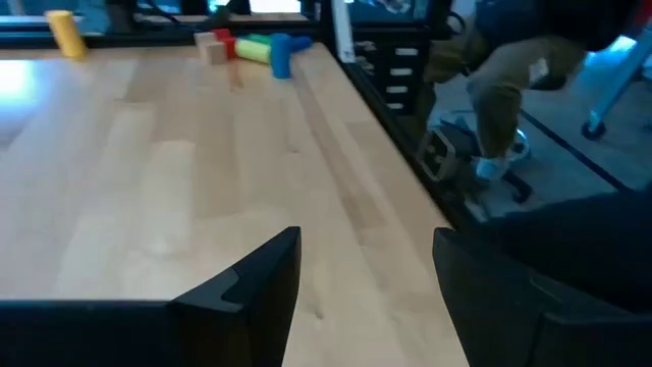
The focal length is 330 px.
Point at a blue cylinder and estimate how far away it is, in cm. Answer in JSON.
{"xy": [281, 40], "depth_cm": 49.5}
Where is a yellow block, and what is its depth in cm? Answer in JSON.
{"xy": [73, 49], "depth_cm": 50.4}
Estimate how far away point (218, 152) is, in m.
0.362
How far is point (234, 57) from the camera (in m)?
0.550
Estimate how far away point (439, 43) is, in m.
0.693
